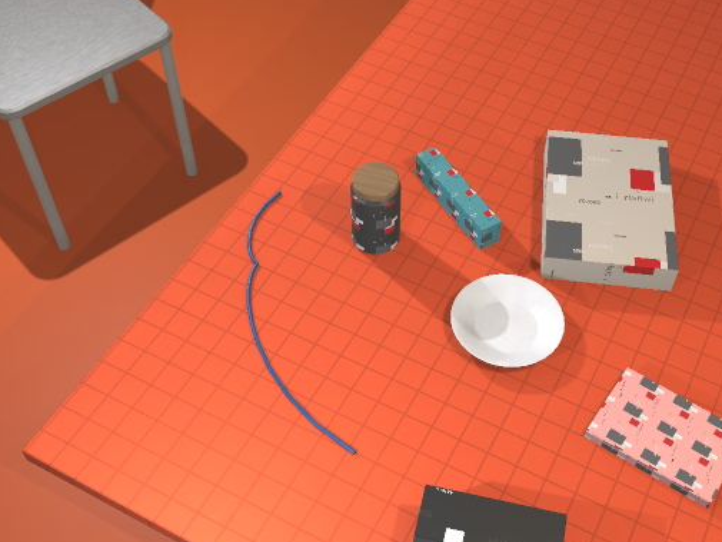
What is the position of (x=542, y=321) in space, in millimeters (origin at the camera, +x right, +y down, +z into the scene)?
(265, 73, 1390)

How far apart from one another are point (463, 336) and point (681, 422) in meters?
0.317

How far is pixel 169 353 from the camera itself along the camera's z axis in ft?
4.513

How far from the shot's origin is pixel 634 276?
1.415 metres

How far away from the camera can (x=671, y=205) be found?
146.9 centimetres

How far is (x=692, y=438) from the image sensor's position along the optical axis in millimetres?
1259

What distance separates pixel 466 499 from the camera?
3.812 feet

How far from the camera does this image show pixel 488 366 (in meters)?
1.353

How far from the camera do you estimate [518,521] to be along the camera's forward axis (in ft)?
3.752

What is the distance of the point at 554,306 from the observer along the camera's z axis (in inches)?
54.76

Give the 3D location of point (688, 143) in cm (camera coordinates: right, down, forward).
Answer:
(56.2, -21.8, 162.5)

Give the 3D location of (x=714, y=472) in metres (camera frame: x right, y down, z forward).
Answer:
(0.457, 0.261, 1.227)

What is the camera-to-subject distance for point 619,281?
4.685ft

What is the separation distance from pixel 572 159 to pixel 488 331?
1.123ft

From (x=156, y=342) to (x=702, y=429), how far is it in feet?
2.506

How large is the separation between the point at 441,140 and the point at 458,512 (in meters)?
0.704
